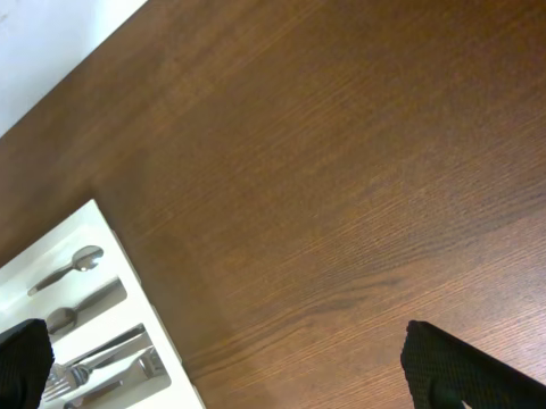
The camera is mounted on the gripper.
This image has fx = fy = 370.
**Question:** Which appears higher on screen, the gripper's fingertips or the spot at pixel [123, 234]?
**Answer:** The spot at pixel [123, 234]

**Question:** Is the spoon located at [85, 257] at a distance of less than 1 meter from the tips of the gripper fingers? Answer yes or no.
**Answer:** Yes

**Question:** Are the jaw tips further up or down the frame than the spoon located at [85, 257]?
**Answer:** Down

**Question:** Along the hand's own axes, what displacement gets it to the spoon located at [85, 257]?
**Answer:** Left 0.175 m; down 0.183 m; forward 0.321 m

